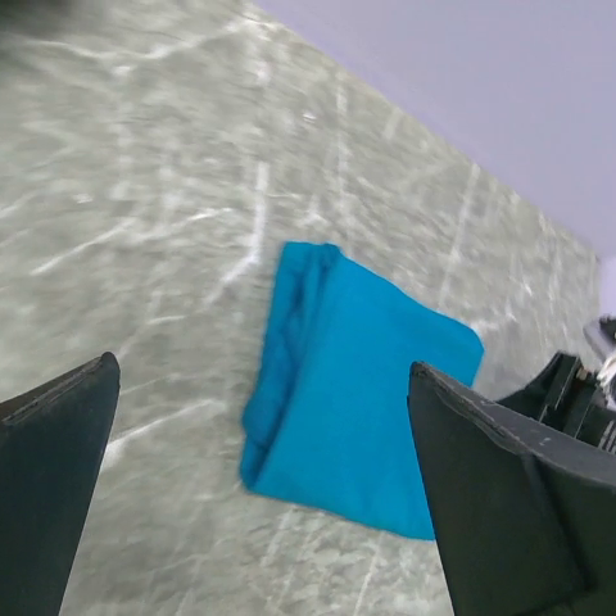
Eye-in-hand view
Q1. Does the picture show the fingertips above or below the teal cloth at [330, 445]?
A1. above

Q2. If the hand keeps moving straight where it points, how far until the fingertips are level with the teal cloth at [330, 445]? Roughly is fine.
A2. approximately 10cm

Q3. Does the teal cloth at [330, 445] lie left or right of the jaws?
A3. right

